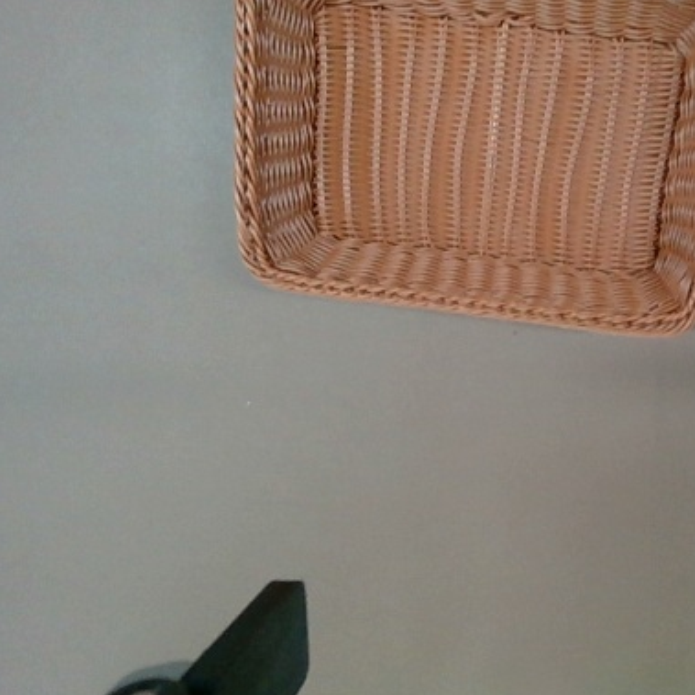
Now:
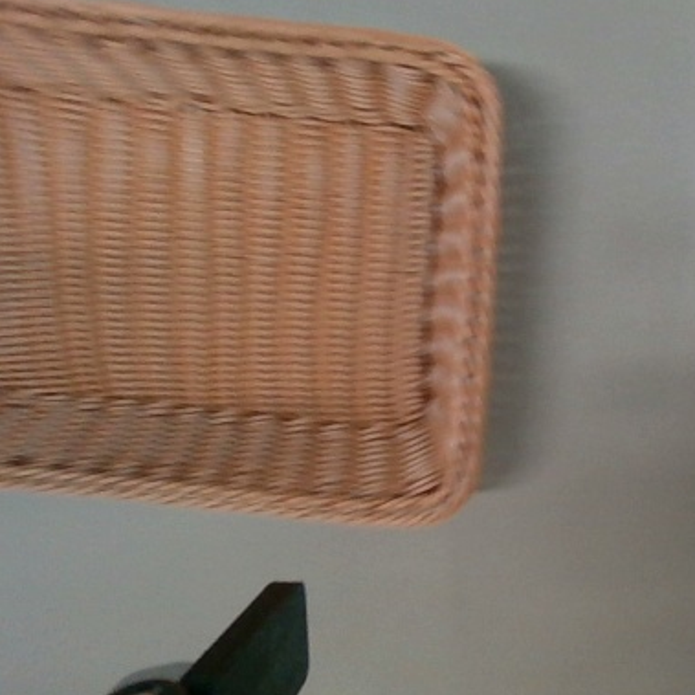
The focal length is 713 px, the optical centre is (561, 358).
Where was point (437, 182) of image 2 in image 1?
[679, 85]
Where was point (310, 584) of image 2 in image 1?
[549, 398]
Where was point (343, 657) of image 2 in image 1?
[568, 458]
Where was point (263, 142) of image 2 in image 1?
[553, 51]
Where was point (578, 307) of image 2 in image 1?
out of view
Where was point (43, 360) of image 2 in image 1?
[367, 215]
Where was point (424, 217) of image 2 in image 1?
[667, 112]
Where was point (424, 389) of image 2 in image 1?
[657, 245]
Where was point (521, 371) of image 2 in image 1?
out of view
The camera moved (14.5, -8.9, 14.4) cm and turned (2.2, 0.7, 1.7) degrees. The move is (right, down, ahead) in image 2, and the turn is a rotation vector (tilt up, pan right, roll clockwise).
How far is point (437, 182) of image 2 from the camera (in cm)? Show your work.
Same point in image 1: (679, 85)
Lens distortion: small
Corrected for the turn = (679, 85) rotated by (-2.2, -0.7, -1.7) degrees = (661, 113)
Disparity in x = 661 - 437 = 224 px
Pixels from centre = 661 - 561 = 100 px
Depth = (focal length × move right - pixels from centre × move ahead) / disparity = (713 × 14.5 - 100 × 14.4) / 224 = (10338.5 - 1440) / 224 = 8898.5 / 224 = 39.7 cm
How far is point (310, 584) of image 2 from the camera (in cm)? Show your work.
Same point in image 1: (549, 398)
Lens distortion: small
Corrected for the turn = (549, 398) rotated by (-2.2, -0.7, -1.7) degrees = (542, 426)
Disparity in x = 542 - 310 = 232 px
Pixels from centre = 542 - 561 = -19 px
Depth = (focal length × move right - pixels from centre × move ahead) / disparity = (713 × 14.5 - (-19) × 14.4) / 232 = (10338.5 - (-273.6)) / 232 = 10612.1 / 232 = 45.7 cm
